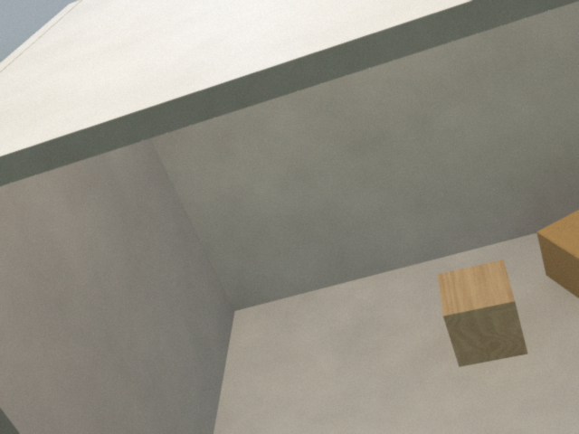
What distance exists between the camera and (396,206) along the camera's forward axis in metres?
0.52

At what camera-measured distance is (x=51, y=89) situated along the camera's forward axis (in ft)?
0.89

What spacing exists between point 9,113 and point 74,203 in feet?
0.37

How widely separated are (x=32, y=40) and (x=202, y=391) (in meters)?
0.23

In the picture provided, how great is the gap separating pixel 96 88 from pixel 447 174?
0.31 meters

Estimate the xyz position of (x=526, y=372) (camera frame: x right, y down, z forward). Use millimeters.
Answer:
(136, 89, 416)

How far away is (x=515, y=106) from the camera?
18.65 inches

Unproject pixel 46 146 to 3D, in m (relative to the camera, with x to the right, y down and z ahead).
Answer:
(-0.072, -0.021, 0.217)

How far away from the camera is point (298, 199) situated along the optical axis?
517 millimetres

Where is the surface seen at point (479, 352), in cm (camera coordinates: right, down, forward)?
(11.3, 8.0, 43.1)

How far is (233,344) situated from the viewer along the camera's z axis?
53.5cm

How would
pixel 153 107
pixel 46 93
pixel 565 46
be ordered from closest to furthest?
pixel 153 107
pixel 46 93
pixel 565 46

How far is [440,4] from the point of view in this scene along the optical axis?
0.644ft

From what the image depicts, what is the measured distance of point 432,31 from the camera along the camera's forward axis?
19.4cm

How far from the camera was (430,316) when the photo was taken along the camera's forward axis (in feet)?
1.59

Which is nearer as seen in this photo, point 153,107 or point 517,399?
point 153,107

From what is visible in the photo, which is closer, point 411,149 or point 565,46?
point 565,46

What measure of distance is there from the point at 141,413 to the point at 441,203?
25.4cm

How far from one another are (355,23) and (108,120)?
77 mm

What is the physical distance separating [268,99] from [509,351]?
0.930 ft

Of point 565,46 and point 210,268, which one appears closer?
point 565,46

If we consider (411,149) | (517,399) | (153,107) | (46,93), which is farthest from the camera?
(411,149)

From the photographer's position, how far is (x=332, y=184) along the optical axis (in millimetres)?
509
